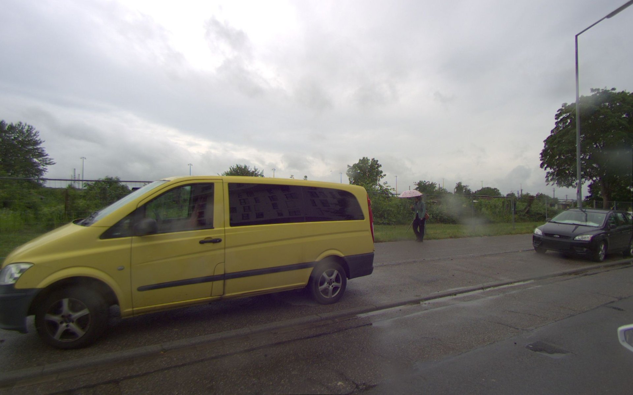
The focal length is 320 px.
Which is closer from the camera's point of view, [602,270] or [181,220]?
[181,220]

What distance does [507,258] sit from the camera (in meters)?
9.43

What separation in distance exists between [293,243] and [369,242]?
1.48 meters

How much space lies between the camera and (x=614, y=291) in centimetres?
601

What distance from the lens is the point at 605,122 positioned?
3731cm

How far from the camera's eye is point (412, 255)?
365 inches

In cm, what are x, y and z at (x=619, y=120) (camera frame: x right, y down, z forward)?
(3432, -875, 3708)

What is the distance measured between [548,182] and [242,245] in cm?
5640

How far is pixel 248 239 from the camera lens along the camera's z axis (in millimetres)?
4331

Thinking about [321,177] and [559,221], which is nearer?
[321,177]

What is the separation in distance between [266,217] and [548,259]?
30.6 ft

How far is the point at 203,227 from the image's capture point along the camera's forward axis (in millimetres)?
4079

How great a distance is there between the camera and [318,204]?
4.95m

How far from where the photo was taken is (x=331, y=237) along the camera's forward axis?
16.5 ft

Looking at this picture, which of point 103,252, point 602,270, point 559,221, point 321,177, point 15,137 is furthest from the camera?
point 15,137

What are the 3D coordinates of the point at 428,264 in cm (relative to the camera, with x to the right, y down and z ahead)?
(276, 156, 819)

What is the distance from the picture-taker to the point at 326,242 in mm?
4985

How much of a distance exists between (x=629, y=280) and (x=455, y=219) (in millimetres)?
20702

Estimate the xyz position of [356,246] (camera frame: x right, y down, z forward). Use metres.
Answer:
(0.63, 0.74, 5.34)

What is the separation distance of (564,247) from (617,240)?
2.68 meters

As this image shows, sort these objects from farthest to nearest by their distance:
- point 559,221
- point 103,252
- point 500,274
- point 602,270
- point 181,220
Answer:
point 559,221
point 602,270
point 500,274
point 181,220
point 103,252

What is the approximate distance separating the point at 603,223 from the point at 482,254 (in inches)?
155

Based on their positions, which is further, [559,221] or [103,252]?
[559,221]
